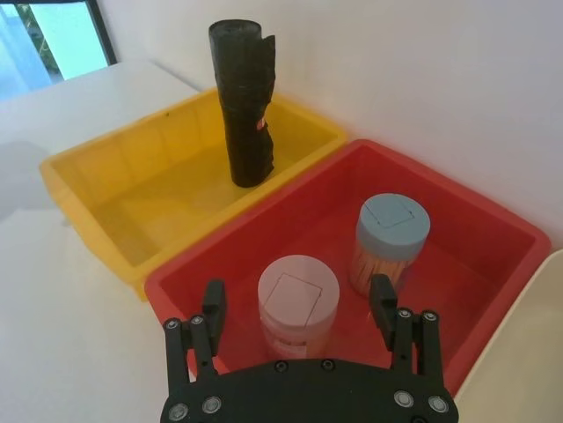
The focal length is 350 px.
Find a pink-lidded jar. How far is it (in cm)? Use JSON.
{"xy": [297, 322], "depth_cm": 19.5}
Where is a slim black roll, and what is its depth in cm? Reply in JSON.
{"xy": [243, 107], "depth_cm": 31.6}
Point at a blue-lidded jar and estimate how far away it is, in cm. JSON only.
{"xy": [392, 233], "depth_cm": 24.0}
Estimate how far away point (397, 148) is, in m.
0.358
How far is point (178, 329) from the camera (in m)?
0.145
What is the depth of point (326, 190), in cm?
34.3
